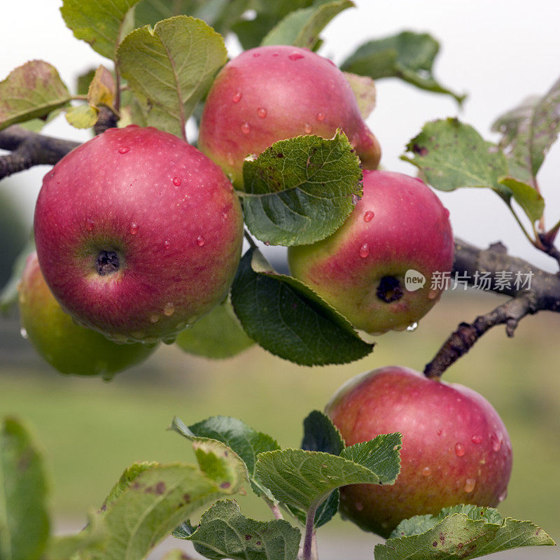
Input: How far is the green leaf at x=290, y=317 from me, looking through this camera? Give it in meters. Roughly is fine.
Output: 0.37
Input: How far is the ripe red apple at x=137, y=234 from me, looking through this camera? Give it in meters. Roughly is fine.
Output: 0.33
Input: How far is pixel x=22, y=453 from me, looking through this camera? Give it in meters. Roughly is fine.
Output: 0.23
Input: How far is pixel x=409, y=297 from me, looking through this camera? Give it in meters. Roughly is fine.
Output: 0.37
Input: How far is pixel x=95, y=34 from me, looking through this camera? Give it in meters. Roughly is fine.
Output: 0.36
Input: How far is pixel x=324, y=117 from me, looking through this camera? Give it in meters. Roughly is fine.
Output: 0.36
